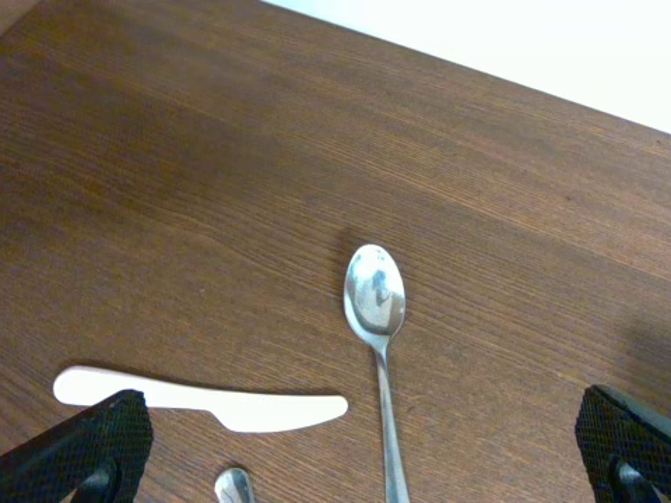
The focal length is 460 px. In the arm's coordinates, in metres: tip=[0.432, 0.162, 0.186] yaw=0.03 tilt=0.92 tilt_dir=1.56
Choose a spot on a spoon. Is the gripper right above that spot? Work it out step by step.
Spoon: at (373, 281)
Where the gripper would land: (347, 456)
Offset right in the picture ≈ 0.014 m
Offset up in the picture ≈ 0.105 m
Picture right, in the arm's axes = (cos(yaw), sin(yaw)) = (cos(0.03), sin(0.03)) = (1.000, 0.030)
Picture up, in the arm's axes = (-sin(yaw), cos(yaw)) = (-0.030, 1.000)
Move = offset right × picture right + offset up × picture up = 0.014 × (1.000, 0.030) + 0.105 × (-0.030, 1.000) = (0.011, 0.105) m
New position = tip + move = (0.432, 0.162) + (0.011, 0.105) = (0.443, 0.267) m
Length of the move = √(0.011² + 0.105²) = 0.106 m
Lined up (within 0.02 m)? 0.106 ≥ 0.02, so no
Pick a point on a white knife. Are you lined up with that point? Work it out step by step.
White knife: at (252, 412)
Where the gripper would land: (347, 456)
Offset right in the picture ≈ -0.058 m
Offset up in the picture ≈ 0.025 m
Picture right, in the arm's axes = (cos(yaw), sin(yaw)) = (cos(0.03), sin(0.03)) = (1.000, 0.030)
Picture up, in the arm's axes = (-sin(yaw), cos(yaw)) = (-0.030, 1.000)
Move = offset right × picture right + offset up × picture up = -0.058 × (1.000, 0.030) + 0.025 × (-0.030, 1.000) = (-0.059, 0.023) m
New position = tip + move = (0.432, 0.162) + (-0.059, 0.023) = (0.373, 0.185) m
Length of the move = √((-0.059)² + 0.023²) = 0.063 m
Lined up (within 0.02 m)? 0.063 ≥ 0.02, so no
